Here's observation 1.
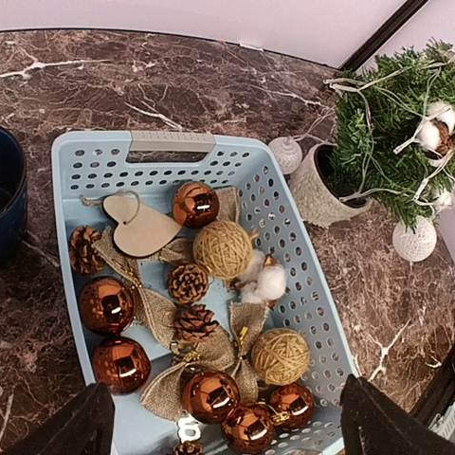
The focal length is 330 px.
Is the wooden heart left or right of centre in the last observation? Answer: Left
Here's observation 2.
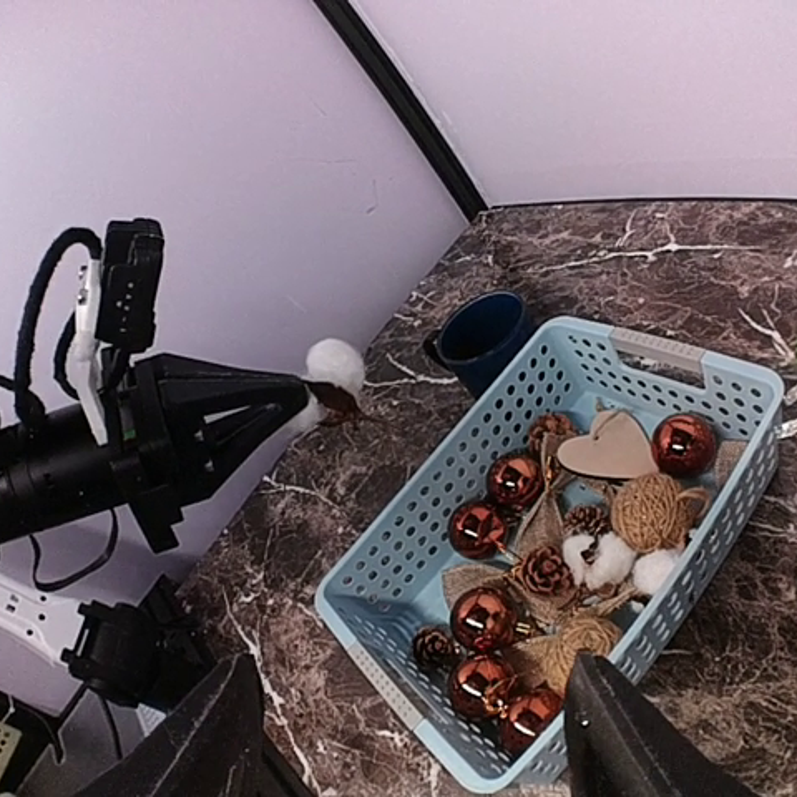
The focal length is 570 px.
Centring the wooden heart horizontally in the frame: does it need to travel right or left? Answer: Left
